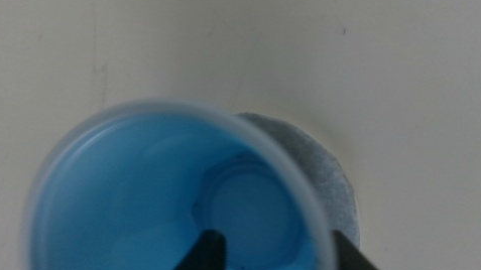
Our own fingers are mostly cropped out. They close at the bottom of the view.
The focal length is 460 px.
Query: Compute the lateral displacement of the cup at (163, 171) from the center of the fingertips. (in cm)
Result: left 3.6
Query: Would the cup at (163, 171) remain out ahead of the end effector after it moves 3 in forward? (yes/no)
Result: No.
